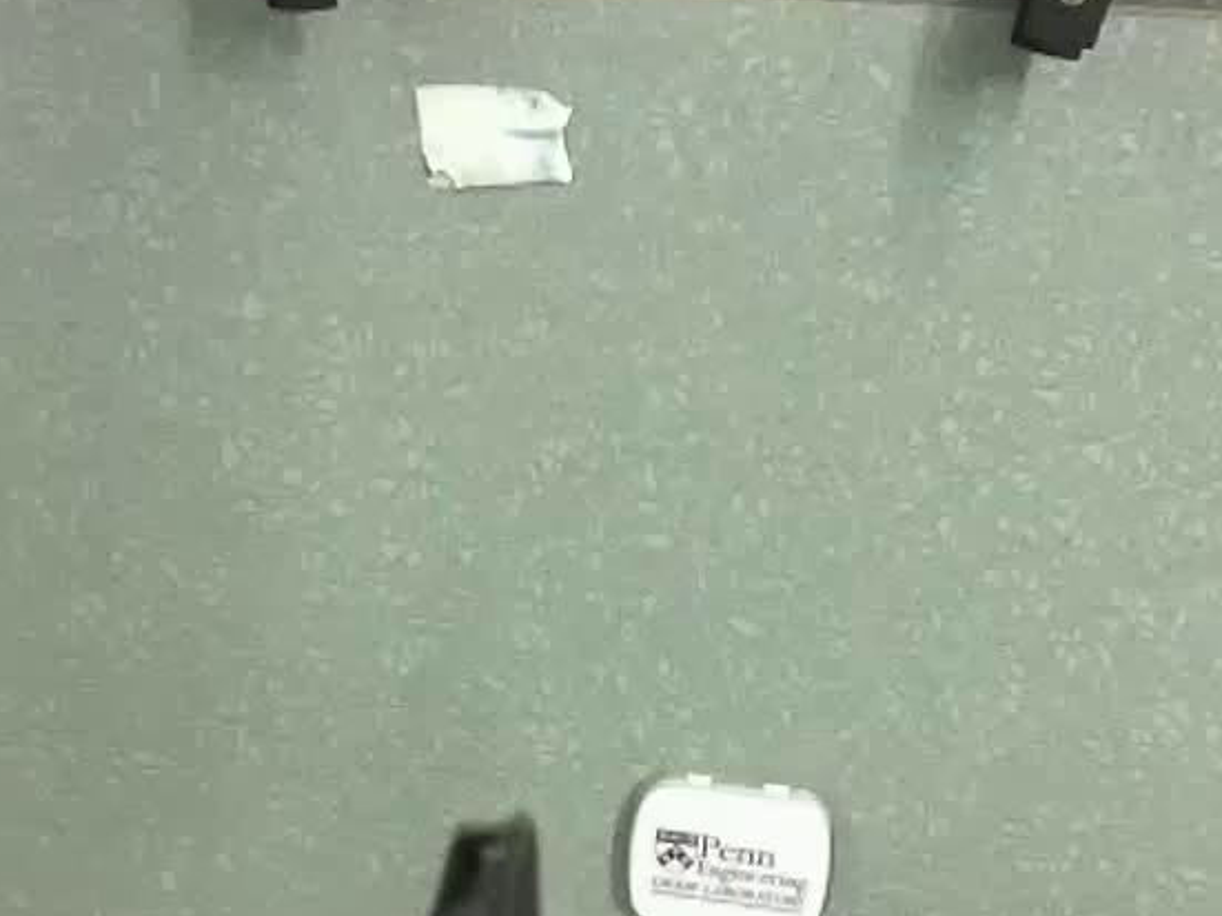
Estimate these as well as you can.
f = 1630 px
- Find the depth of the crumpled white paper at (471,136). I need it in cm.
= 43.4
